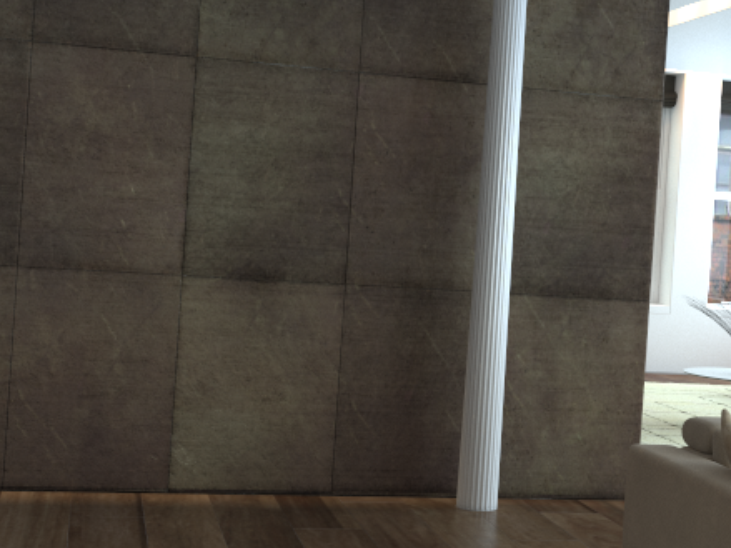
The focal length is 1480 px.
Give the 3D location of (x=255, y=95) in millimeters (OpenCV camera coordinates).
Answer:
(-504, -827, 6917)

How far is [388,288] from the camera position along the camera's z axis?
7065 mm

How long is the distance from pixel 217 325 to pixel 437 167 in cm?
127

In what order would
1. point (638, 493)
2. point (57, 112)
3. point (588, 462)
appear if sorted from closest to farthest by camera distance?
point (638, 493), point (57, 112), point (588, 462)

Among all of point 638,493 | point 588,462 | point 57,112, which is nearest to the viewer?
point 638,493

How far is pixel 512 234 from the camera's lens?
688 cm

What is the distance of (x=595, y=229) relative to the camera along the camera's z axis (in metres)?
7.23

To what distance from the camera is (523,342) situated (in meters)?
7.19

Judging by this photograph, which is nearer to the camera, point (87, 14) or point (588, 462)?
point (87, 14)

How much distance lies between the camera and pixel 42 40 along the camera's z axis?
22.1 ft

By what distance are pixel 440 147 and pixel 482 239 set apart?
530 mm

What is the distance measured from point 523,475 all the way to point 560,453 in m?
0.21

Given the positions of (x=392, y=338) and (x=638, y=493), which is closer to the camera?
(x=638, y=493)

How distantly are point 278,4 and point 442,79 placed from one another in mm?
844

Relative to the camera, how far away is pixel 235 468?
698cm

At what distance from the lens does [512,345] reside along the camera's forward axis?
23.6 feet

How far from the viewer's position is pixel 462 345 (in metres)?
7.14

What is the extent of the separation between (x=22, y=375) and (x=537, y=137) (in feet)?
8.63

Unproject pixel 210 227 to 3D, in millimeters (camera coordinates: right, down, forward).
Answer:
(-706, -216, 6910)

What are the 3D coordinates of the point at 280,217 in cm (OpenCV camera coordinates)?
(-39, -27, 696)

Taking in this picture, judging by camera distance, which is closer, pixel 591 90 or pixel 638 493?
pixel 638 493

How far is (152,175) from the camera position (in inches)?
270

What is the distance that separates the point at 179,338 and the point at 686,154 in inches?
341
